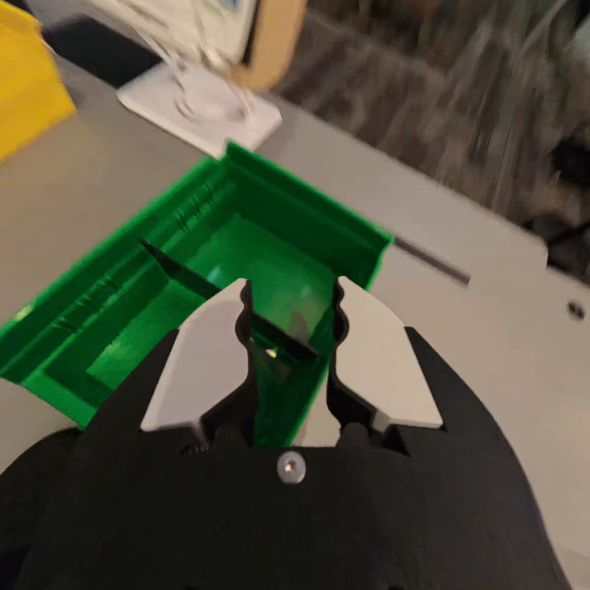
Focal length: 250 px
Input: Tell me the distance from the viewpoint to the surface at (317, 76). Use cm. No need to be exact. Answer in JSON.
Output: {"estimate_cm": 174}
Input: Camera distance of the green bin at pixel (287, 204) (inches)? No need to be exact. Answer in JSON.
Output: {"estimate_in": 12}
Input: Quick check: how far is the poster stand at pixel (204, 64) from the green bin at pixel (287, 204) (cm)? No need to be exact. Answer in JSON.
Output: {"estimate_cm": 16}
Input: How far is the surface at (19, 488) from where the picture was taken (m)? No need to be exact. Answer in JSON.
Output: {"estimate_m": 0.21}
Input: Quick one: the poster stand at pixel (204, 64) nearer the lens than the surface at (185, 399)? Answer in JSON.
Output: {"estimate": false}
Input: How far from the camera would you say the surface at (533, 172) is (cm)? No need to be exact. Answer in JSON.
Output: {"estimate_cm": 172}
